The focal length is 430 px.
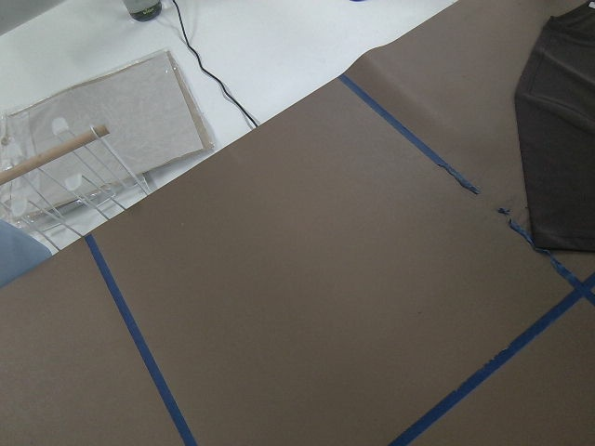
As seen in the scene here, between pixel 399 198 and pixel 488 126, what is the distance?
15.3 cm

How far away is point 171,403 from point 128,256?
0.604ft

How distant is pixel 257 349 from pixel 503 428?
24.3 cm

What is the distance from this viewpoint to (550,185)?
0.494m

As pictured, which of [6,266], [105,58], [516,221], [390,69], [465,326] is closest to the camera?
[465,326]

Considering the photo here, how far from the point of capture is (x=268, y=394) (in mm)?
432

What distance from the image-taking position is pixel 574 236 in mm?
462

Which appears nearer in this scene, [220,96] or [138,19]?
[220,96]

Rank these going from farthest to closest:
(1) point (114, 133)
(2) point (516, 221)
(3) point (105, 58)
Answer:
1. (3) point (105, 58)
2. (1) point (114, 133)
3. (2) point (516, 221)

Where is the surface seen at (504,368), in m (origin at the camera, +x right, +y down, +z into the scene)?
(0.197, 0.137, 0.413)

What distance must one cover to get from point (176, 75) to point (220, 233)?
1.381 ft

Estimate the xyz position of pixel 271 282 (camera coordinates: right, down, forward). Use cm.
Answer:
(-2.9, 6.4, 48.7)

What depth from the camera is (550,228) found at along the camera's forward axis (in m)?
0.469

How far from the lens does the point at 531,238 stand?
18.47 inches

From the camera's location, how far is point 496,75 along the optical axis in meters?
0.578

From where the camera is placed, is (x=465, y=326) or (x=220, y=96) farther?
(x=220, y=96)

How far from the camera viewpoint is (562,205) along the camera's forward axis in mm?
480

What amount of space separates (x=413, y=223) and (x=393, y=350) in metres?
0.146

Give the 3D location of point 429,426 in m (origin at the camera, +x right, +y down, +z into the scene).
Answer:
(0.122, 0.185, 0.399)

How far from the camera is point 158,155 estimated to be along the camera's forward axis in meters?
0.714

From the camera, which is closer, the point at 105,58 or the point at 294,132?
the point at 294,132

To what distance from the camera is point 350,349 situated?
1.446 ft

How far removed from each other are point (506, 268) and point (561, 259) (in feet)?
0.192
